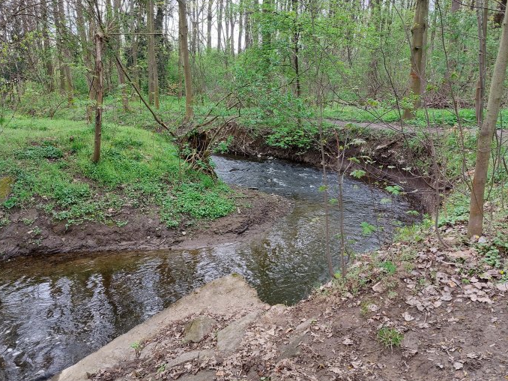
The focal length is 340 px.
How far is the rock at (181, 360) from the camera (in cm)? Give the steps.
Opposite edges: (166, 365), (200, 352)
Actual span ~ 39.6 cm
Span in the image = sqrt((200 - 166)**2 + (365 - 352)**2) = 36 px
Depth = focal length * actual span / span in the image = 340 * 39.6 / 36 = 374.0 cm
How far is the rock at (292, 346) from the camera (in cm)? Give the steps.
Opposite edges: (306, 334), (281, 360)
Actual span ~ 36.3 cm
Span in the image = sqrt((306 - 281)**2 + (360 - 334)**2) = 36 px
Depth = focal length * actual span / span in the image = 340 * 36.3 / 36 = 342.8 cm
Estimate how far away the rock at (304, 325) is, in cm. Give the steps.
Opposite edges: (295, 332), (316, 320)
Actual span ~ 26.6 cm
Span in the image = sqrt((316 - 295)**2 + (332 - 320)**2) = 24 px
Depth = focal length * actual span / span in the image = 340 * 26.6 / 24 = 376.8 cm
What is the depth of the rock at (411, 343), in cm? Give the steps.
Opposite edges: (410, 331), (410, 356)
Actual span ~ 22.7 cm
Span in the image = 356 - 331 = 25 px
Depth = focal length * actual span / span in the image = 340 * 22.7 / 25 = 308.7 cm
